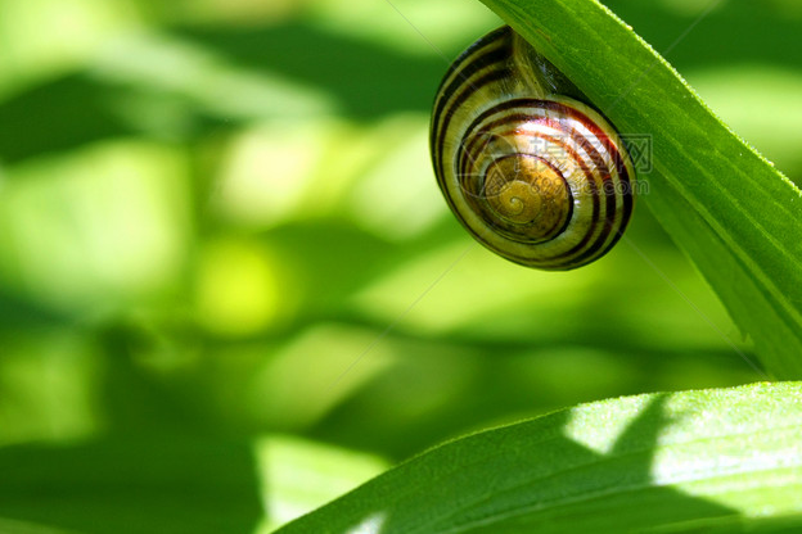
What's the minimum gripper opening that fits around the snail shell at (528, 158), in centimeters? 2.0 centimeters
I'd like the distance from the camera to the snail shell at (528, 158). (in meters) 0.135 meters
